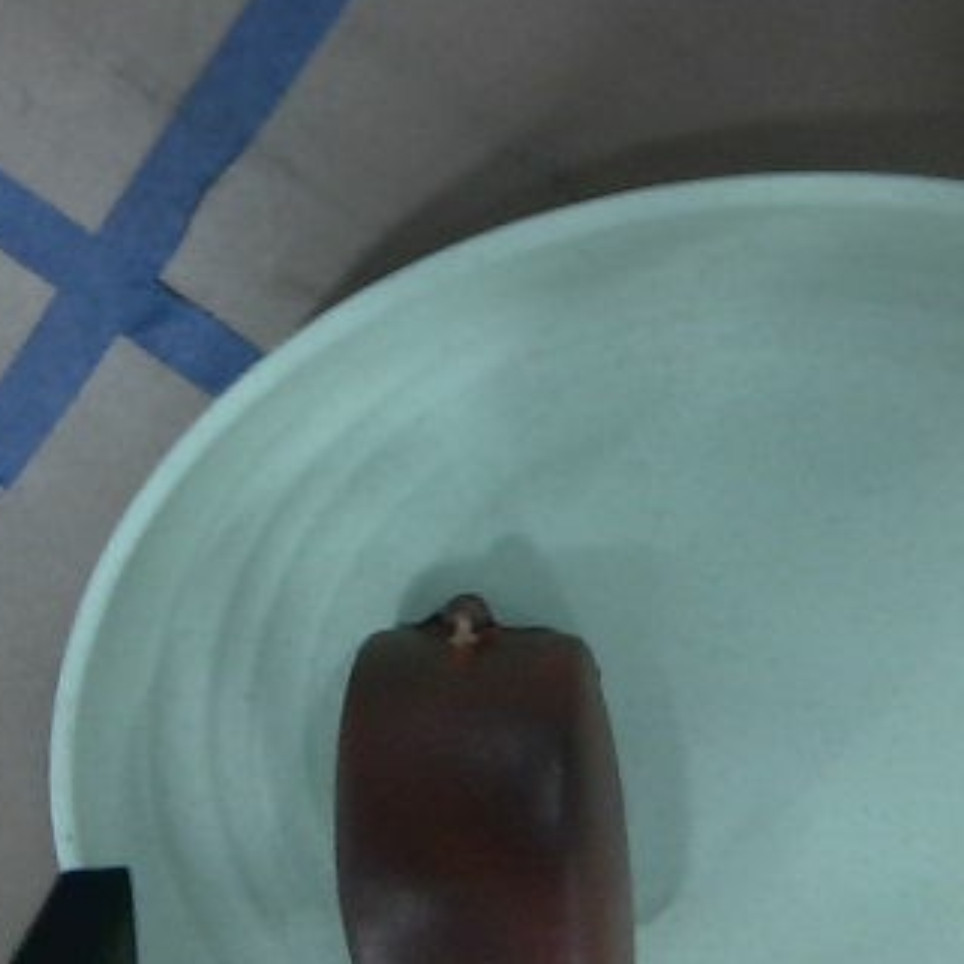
the pale green round plate located at (959, 515) offset from gripper (L/R) (cm; count right as positive):
6
TCP vertical move in camera frame for the pale green round plate located at (959, 515):
up
forward distance from the gripper tips along the gripper's pointing direction to the pale green round plate located at (959, 515) (cm):
3
